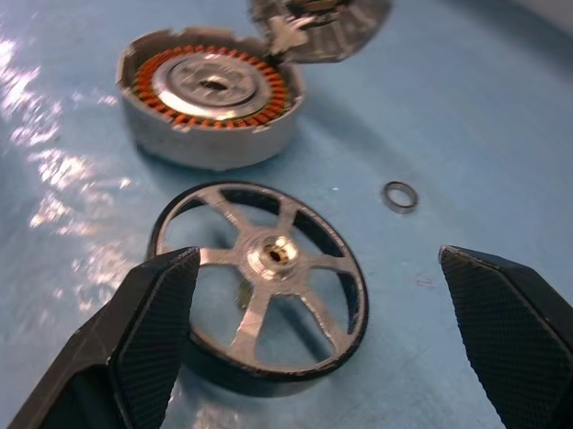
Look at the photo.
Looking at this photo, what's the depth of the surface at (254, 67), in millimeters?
Somewhere near 206 mm.
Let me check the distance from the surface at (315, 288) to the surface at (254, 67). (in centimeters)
Roughly 12.9 cm in a straight line.
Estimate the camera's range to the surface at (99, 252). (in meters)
0.152 m or so.
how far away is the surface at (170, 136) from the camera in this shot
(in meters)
The camera is 0.168 m from the surface at (170, 136).
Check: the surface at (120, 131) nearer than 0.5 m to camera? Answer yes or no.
yes
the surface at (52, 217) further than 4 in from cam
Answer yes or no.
yes
